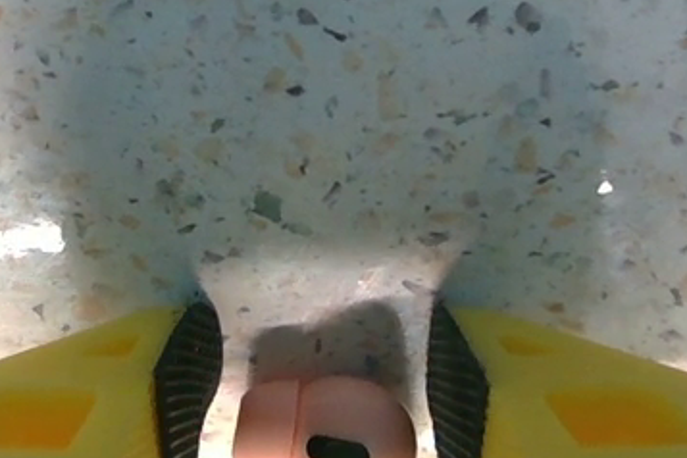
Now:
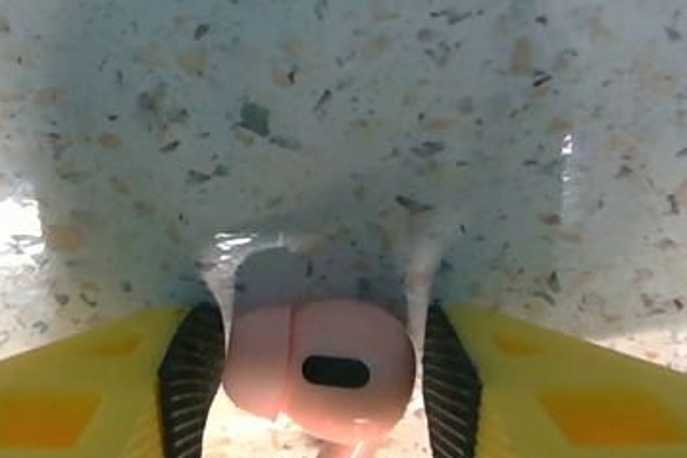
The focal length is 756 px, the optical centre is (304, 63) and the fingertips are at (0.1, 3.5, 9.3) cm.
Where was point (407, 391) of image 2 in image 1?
out of view
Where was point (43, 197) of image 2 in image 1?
[67, 270]
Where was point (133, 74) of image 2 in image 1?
[153, 161]
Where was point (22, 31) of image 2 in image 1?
[50, 120]
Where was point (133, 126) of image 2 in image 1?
[152, 209]
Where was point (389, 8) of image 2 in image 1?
[397, 108]
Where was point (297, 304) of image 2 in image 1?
[305, 379]
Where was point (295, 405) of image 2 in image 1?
out of view
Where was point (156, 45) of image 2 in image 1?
[175, 136]
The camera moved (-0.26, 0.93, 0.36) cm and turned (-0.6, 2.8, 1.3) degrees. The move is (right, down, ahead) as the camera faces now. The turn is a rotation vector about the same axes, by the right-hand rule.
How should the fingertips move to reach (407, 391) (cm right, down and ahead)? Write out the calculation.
Match in image 1: out of view, so can't triangulate
Depth by eye ≈ 8.7 cm
Right of the camera = (x - centre x) × depth / focal length = (407 - 304) × 8.7 / 756 = 1.2 cm
Down from the camera = (y - centre y) × depth / focal length = (391 - 63) × 8.7 / 756 = 3.8 cm
From the fingertips = (right, down, depth) - fingertips = (1.2, 3.8, 8.7) - (0.1, 3.5, 9.3) = (1.1, 0.3, -0.6) cm
Would closing now pinch that exact spot? yes
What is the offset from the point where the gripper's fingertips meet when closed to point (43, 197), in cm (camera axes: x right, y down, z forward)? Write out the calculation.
Match in image 1: (67, 270)
Lens distortion: small
Corrected for the turn = (67, 270) rotated by (0.6, -2.8, -1.3) degrees = (31, 271)
Parallax in y = 271 - 197 = 74 px
Pixels from centre = 271 - 63 = 208 px
Depth = (focal length × move down - pixels from centre × move ahead) / parallax = (756 × 0.93 - 208 × 0.36) / 74 = (703.08 - 74.88) / 74 = 628.2 / 74 = 8.5 cm
Right of the camera = (x - centre x) × depth / focal length = (43 - 304) × 8.5 / 756 = -2.9 cm
Down from the camera = (y - centre y) × depth / focal length = (197 - 63) × 8.5 / 756 = 1.5 cm
From the fingertips = (right, down, depth) - fingertips = (-2.9, 1.5, 8.5) - (0.1, 3.5, 9.3) = (-3.0, -2.0, -0.8) cm
Would closing now pinch that exact spot? no
